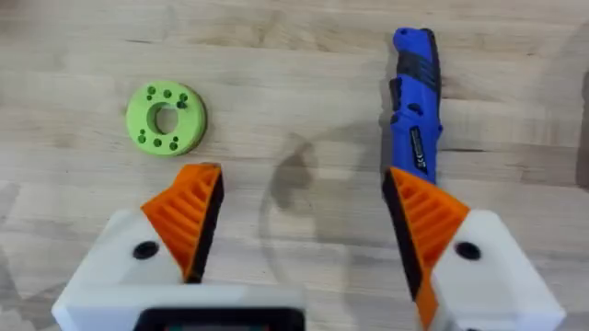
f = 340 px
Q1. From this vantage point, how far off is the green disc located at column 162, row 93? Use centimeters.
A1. ~38.6 centimeters

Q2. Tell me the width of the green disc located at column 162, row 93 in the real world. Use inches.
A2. ~3.6 inches

